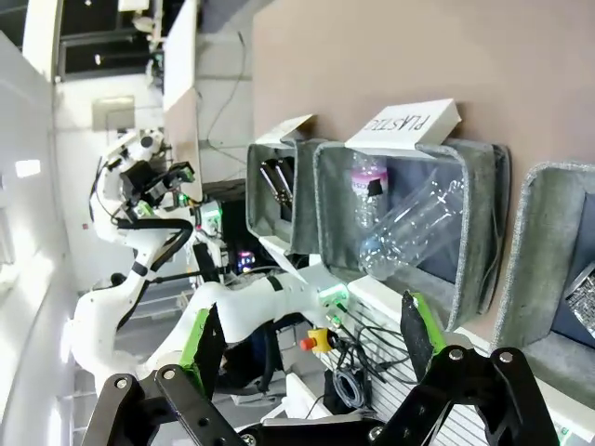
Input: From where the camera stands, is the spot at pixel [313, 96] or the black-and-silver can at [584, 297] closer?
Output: black-and-silver can at [584, 297]
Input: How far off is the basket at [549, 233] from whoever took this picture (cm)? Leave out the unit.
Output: 27.8
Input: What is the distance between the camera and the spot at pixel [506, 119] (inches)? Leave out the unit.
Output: 13.0
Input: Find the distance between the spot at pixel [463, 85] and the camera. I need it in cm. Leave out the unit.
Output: 37.0
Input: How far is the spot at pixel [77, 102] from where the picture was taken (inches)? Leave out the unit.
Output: 163.7
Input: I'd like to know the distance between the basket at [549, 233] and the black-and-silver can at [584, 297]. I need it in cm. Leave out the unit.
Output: 8.2
